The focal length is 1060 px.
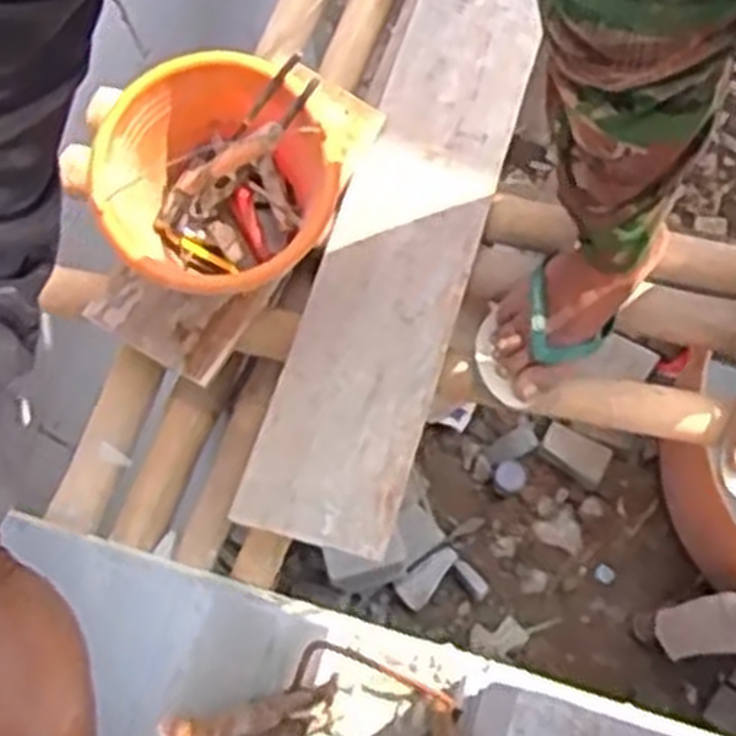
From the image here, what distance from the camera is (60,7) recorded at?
358mm

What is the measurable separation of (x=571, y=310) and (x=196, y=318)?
1.438ft

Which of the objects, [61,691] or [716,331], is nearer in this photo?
[61,691]

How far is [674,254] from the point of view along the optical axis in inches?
49.23

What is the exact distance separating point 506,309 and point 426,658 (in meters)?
0.44

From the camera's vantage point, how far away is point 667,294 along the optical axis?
1.25m

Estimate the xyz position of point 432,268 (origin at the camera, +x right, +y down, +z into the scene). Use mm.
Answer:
(76, -118, 1232)

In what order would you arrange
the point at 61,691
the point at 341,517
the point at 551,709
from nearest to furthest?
the point at 61,691 < the point at 551,709 < the point at 341,517

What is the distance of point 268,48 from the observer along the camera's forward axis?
1407mm

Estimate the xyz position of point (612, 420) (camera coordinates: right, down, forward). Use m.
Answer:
(0.286, 0.059, 1.244)

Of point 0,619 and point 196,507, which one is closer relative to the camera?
point 0,619

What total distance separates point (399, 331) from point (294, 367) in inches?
4.94

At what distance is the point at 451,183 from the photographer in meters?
1.29

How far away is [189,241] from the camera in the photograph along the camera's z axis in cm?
121.4

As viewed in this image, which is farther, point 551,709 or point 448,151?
point 448,151

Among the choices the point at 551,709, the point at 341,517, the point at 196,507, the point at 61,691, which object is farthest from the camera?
the point at 196,507

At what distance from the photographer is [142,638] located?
17.02 inches

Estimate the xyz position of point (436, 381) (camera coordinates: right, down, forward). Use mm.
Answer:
(79, 13, 1209)

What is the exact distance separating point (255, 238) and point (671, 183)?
1.486 ft

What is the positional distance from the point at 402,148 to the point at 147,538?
21.87 inches

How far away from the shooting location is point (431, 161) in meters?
1.29

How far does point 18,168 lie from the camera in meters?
0.36

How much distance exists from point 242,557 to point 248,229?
38.6 centimetres
